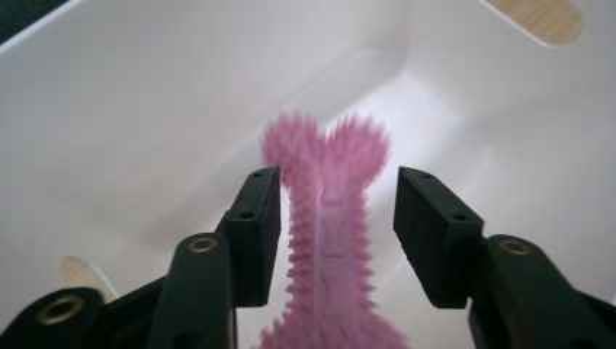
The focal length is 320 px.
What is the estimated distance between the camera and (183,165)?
220 mm

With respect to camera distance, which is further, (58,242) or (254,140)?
(254,140)

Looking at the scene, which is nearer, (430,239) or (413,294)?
(430,239)

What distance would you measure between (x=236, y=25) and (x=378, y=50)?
13.9 centimetres

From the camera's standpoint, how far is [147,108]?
0.16 metres

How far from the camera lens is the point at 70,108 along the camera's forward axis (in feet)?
0.43

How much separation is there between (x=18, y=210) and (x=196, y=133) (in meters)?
0.10

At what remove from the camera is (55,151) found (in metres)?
0.14

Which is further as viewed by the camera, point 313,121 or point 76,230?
point 313,121

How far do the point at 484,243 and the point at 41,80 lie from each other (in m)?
0.16

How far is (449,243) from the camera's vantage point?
0.07 meters

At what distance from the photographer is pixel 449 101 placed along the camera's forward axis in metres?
0.26

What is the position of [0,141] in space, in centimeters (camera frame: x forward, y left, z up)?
(11.4, 11.2, 1.2)

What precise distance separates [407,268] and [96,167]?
204 mm

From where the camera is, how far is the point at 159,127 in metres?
0.18

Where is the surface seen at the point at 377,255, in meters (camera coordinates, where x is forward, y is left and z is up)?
(0.228, -0.050, -0.058)

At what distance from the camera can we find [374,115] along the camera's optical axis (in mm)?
259

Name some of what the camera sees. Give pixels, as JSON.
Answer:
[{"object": "bristly pink rubber bone", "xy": [330, 240]}]
